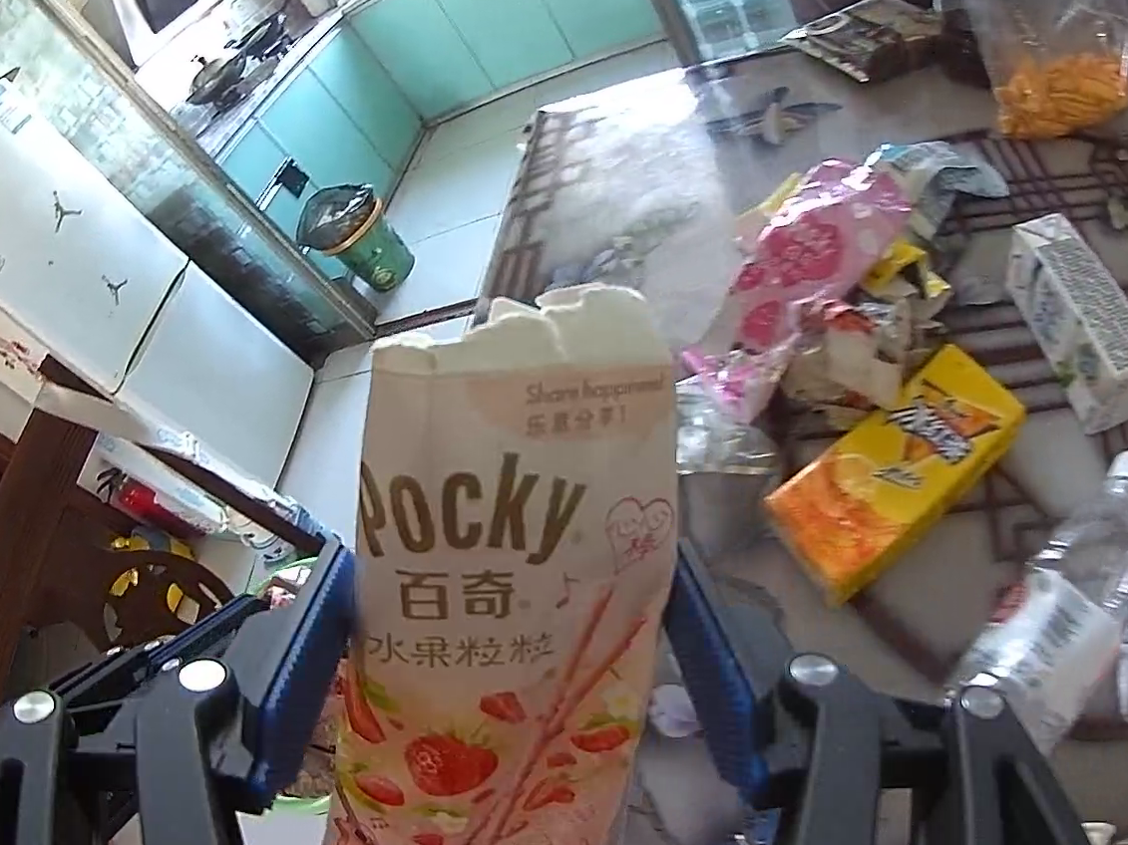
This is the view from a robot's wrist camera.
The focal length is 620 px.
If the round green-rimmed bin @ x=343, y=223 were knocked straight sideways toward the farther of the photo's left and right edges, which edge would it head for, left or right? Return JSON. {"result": "right"}
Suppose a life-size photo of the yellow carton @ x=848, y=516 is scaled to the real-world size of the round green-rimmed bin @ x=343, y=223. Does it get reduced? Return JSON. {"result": "no"}
